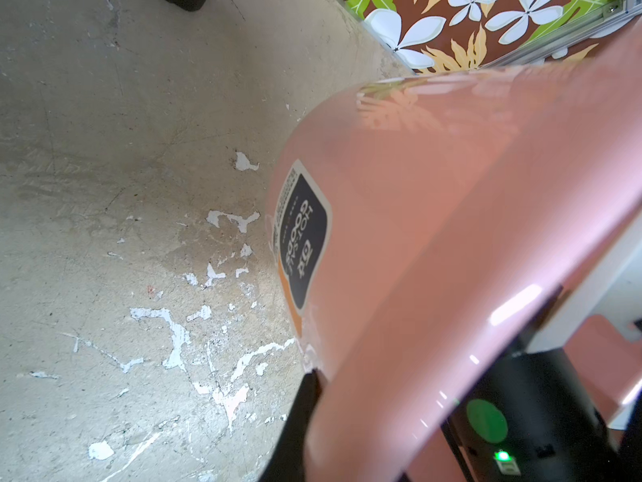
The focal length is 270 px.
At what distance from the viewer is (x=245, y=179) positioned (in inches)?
12.84

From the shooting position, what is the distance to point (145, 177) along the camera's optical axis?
10.22 inches

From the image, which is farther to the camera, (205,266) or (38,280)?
(205,266)

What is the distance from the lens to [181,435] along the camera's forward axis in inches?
10.28

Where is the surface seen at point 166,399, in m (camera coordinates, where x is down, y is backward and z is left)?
(0.135, -0.256, 0.140)

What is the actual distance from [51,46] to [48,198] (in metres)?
0.12

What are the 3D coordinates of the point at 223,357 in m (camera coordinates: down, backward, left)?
(0.114, -0.292, 0.102)

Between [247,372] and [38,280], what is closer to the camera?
[38,280]

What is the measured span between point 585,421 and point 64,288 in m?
0.32

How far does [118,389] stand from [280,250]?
0.22m

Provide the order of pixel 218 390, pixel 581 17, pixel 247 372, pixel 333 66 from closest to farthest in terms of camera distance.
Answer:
1. pixel 218 390
2. pixel 247 372
3. pixel 333 66
4. pixel 581 17

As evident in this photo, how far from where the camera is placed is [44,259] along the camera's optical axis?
0.698 ft

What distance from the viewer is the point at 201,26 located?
1.008 ft

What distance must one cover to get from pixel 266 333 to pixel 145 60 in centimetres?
29.3

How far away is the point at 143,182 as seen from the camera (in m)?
0.26

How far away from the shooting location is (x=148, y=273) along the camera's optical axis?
0.837 feet

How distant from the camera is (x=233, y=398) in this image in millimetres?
295

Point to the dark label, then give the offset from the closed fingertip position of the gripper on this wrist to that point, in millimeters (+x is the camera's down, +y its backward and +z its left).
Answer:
[305,237], offset (-50, -1, 11)
